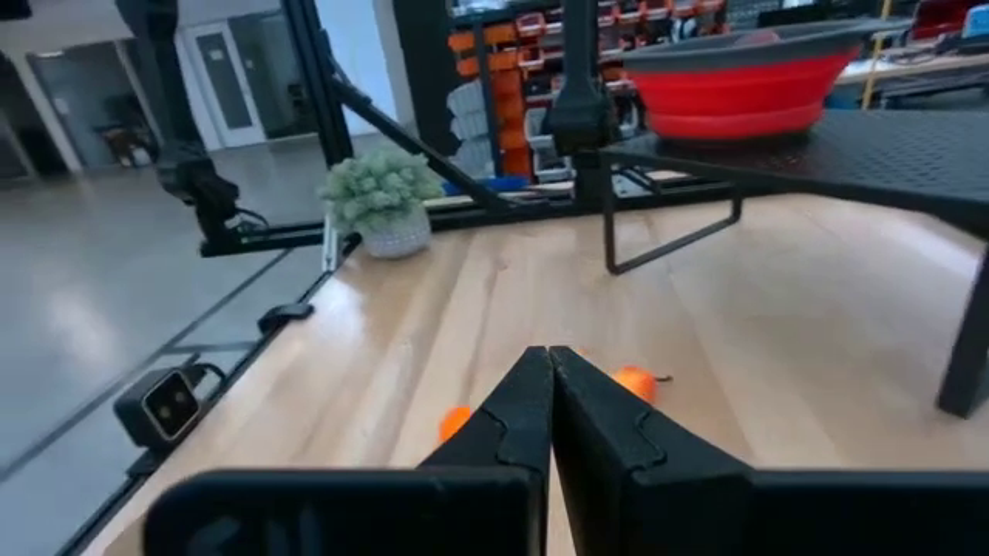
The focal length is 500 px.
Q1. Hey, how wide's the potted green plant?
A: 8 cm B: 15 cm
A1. B: 15 cm

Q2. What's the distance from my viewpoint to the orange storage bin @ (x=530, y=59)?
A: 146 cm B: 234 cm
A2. B: 234 cm

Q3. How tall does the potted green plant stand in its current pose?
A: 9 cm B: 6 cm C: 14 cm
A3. C: 14 cm

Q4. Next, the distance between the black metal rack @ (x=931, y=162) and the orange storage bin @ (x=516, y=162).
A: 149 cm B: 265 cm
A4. B: 265 cm

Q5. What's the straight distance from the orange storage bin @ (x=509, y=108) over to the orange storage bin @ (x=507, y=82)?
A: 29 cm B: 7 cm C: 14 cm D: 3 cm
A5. C: 14 cm

